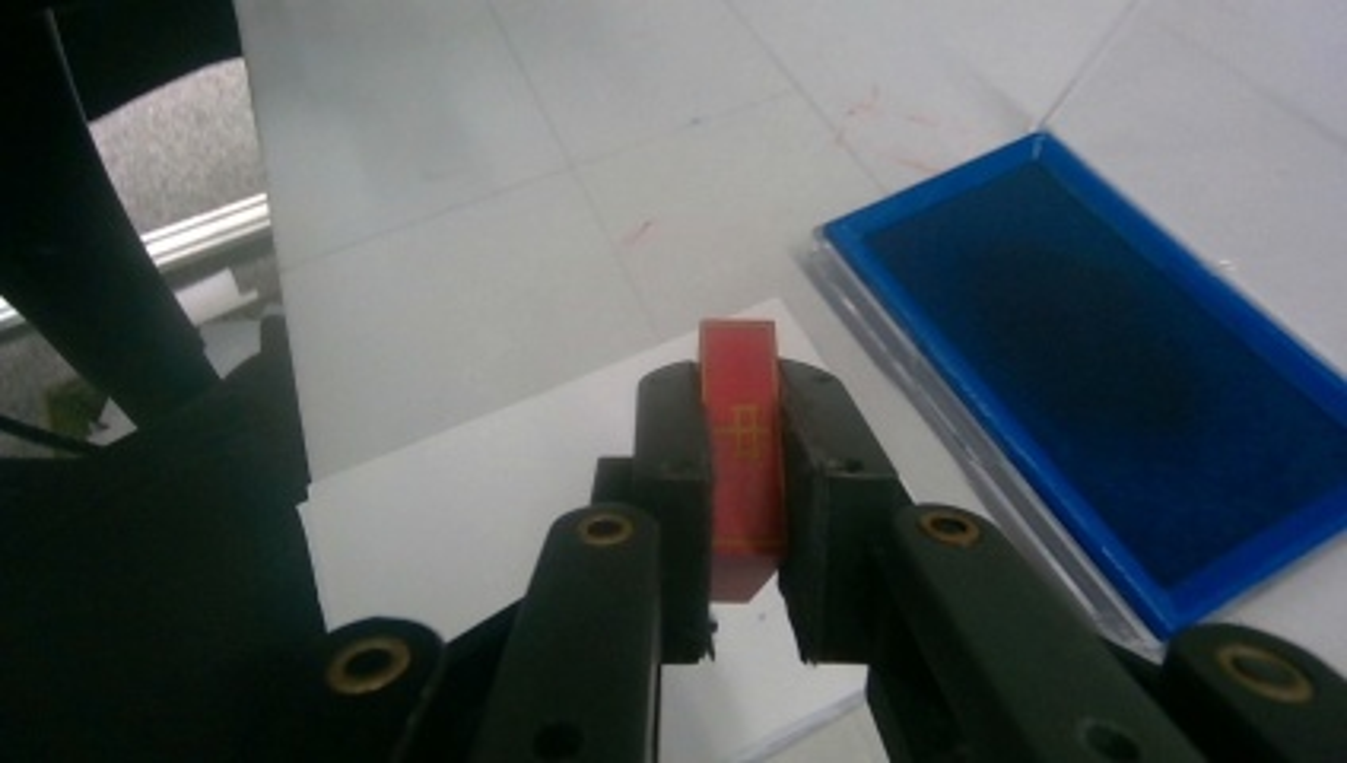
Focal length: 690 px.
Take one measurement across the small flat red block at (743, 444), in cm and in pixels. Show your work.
Real span ≈ 4.0 cm
Edges: (736, 321), (752, 597)
Span in pixels = √((752 − 736)² + (597 − 321)²) = 276 px
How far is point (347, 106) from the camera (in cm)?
27.4
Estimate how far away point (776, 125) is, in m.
0.25
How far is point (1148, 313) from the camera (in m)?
0.18
